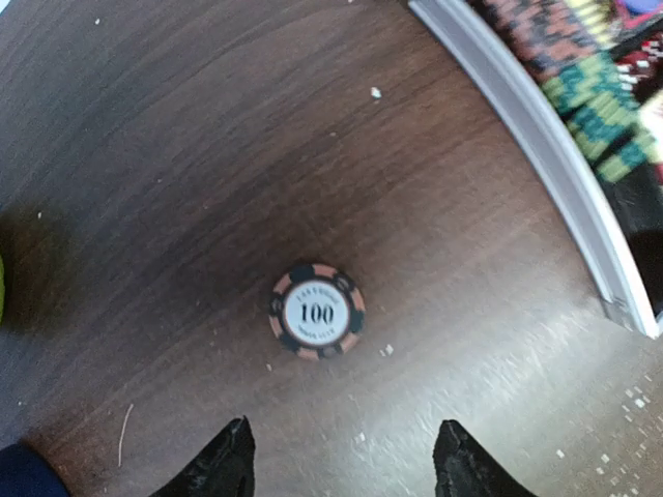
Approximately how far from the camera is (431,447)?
0.152m

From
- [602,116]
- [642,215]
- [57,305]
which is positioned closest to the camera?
[602,116]

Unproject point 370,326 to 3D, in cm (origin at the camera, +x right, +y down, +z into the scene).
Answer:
(1.3, 3.0, 14.9)

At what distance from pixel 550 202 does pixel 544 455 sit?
5.38 inches

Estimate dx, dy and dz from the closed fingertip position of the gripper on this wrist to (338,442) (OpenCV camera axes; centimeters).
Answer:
(-0.2, 3.7, 6.1)

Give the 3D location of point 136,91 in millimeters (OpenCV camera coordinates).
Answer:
(-106, -87, 146)

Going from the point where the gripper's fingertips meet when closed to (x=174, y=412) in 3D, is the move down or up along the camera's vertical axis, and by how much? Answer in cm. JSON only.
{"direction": "down", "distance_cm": 2.8}

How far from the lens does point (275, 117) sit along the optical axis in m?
0.144

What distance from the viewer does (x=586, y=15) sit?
0.354 feet

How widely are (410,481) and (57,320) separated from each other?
0.219 metres

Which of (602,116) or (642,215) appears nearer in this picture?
(602,116)

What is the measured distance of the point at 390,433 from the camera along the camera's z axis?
0.153 m

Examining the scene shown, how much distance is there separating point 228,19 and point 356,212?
12.0cm

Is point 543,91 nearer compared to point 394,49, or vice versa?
point 543,91

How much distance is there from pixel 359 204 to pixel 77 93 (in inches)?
6.98

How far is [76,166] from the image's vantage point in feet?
0.494

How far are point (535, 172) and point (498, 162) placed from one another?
0.019 m

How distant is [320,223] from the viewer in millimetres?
147

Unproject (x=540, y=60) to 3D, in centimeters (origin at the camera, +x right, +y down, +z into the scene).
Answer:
(7.7, -7.6, 10.4)

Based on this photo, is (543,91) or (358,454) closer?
(543,91)

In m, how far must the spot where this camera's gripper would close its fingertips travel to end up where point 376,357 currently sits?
0.059

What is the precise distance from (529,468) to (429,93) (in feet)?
0.664

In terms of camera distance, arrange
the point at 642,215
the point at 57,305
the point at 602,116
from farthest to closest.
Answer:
the point at 57,305
the point at 642,215
the point at 602,116

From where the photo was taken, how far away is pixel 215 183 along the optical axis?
14.8cm

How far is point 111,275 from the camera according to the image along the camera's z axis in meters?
0.153

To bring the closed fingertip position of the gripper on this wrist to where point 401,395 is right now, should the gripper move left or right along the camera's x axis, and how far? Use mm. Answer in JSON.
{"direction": "right", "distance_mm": 27}

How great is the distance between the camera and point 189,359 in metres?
0.154
